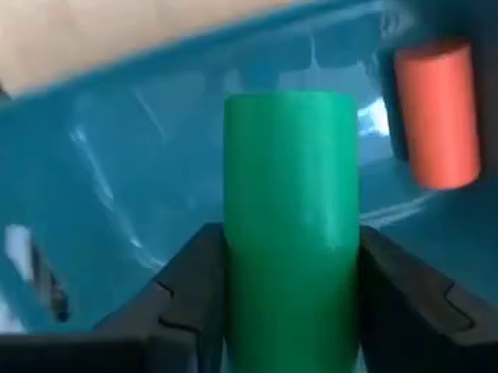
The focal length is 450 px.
The orange cylinder: how wide?
Answer:
3.2 cm
Can u tell how long the orange cylinder is
Answer:
6.9 cm
Estimate how far the teal tray at (150, 151) lies from the orange cylinder at (439, 115) in the physical scene.
Answer:
13.9 cm
depth from camera for the green cylinder block
Answer:
8.2 cm
